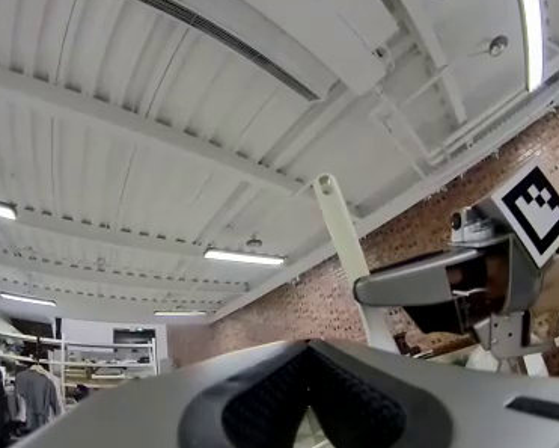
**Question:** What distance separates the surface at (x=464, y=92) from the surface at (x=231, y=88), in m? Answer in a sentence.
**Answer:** In the real scene, the surface at (x=464, y=92) and the surface at (x=231, y=88) are separated by 2.21 meters, point to point.

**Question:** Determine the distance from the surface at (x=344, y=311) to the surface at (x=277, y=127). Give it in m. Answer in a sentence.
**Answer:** As the crow flies, the surface at (x=344, y=311) to the surface at (x=277, y=127) is 2.52 meters.

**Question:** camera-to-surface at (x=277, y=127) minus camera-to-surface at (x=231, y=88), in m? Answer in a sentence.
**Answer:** The depth offset of the surface at (x=277, y=127) relative to the surface at (x=231, y=88) is 0.37 meters.

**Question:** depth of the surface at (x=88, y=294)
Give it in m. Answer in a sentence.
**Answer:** The surface at (x=88, y=294) is at a depth of 3.74 meters.

